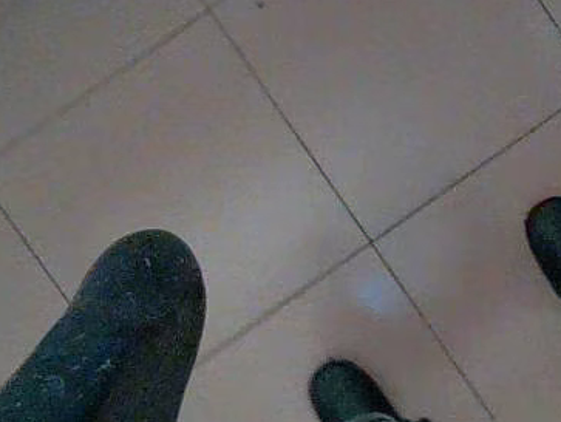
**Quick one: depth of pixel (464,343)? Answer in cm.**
~63.0 cm

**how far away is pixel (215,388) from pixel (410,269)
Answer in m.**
~0.237 m

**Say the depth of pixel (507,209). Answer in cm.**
~63.3 cm

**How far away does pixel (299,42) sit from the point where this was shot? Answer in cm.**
~65.6 cm

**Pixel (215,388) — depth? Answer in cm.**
~65.2 cm

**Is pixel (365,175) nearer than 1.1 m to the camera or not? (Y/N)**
Y

